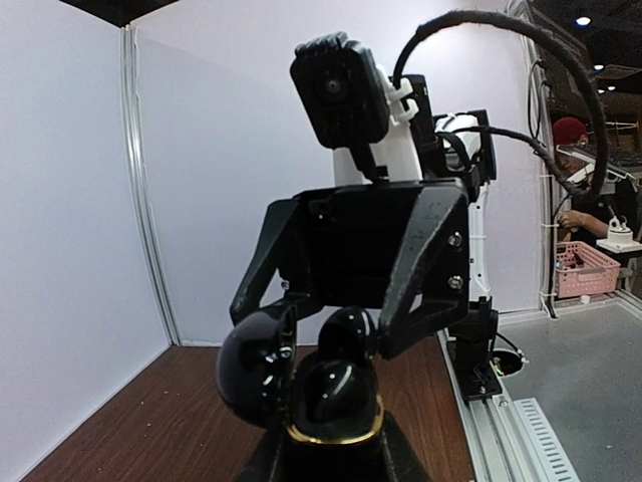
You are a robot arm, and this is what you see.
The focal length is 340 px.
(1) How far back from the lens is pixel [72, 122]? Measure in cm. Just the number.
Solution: 58.8
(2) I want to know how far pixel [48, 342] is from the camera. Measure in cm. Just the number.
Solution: 48.9
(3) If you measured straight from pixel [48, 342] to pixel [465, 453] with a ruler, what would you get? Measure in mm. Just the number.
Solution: 751
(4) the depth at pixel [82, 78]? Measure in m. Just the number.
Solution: 0.604
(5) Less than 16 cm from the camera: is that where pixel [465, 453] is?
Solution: No
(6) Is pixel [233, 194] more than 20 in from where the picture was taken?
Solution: Yes
